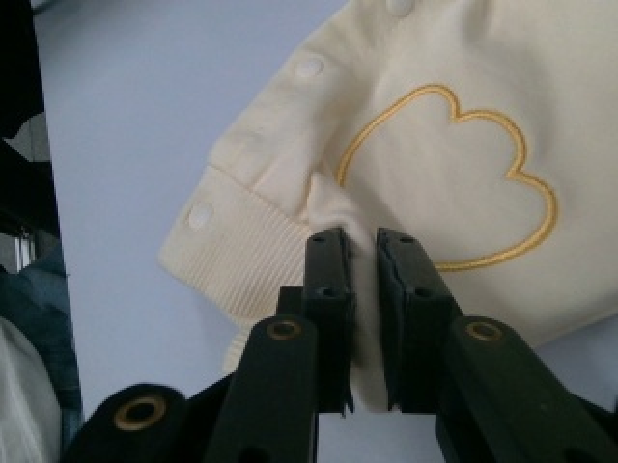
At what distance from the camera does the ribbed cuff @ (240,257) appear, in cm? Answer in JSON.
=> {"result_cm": 10.7}
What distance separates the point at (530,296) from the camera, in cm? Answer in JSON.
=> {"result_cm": 8.4}
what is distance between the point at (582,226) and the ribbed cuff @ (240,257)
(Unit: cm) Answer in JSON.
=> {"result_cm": 7.7}
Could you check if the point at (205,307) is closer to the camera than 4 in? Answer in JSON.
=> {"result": false}
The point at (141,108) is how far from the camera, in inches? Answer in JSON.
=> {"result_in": 8.7}
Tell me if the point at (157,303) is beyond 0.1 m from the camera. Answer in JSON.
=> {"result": true}
